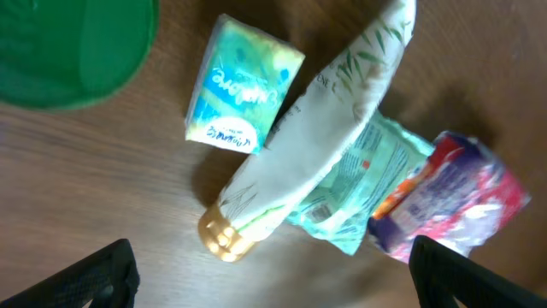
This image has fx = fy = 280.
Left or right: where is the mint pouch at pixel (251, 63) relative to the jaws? left
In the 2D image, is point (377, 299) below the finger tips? yes
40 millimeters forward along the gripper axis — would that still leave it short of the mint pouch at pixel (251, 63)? yes
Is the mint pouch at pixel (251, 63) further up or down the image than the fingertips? up
